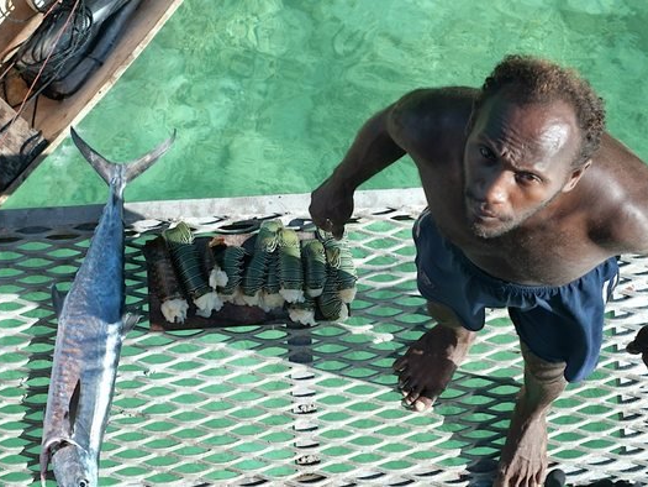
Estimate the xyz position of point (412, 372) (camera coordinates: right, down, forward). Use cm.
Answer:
(29, 43, 344)

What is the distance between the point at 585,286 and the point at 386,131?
65cm

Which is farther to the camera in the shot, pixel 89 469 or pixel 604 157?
pixel 89 469

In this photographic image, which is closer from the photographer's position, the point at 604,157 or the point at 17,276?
the point at 604,157

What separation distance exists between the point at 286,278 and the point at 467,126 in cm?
115

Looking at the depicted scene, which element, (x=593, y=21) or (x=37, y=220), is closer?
(x=37, y=220)

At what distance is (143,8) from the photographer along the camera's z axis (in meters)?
4.75

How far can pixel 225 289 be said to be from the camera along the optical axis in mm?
3371

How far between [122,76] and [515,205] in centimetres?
350

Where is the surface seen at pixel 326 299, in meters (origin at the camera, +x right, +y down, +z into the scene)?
(0.01, 0.18, 3.41)

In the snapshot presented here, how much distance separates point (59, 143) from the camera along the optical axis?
197 inches

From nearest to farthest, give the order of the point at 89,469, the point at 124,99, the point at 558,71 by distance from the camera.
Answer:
the point at 558,71 < the point at 89,469 < the point at 124,99

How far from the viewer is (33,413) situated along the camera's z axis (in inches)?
137

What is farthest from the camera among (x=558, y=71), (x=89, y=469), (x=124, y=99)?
(x=124, y=99)

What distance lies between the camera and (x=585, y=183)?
233 cm

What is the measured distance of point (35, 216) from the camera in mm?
3464

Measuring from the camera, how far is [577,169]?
217 cm

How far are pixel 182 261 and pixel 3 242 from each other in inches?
24.9

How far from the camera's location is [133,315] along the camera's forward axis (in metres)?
3.38

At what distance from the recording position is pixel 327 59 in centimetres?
538

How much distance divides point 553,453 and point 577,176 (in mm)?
1634

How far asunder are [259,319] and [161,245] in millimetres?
409

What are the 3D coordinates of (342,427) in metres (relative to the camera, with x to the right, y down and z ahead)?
(0.06, 0.62, 3.50)
